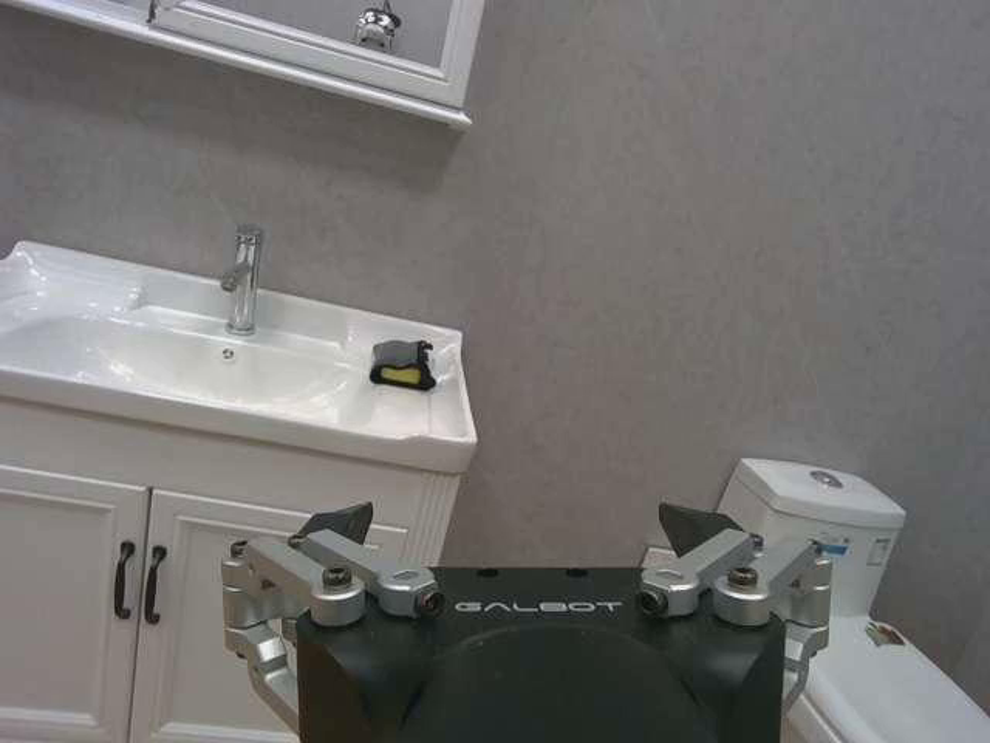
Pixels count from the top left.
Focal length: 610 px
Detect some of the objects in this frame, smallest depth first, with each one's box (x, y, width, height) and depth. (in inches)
white vanity cabinet: [0, 466, 148, 277], 29.5 in
white bathroom sink: [0, 243, 476, 229], 36.1 in
black and yellow cloth: [370, 341, 66, 51], 37.6 in
silver faucet: [220, 226, 43, 110], 39.1 in
white toilet: [719, 460, 271, 283], 43.8 in

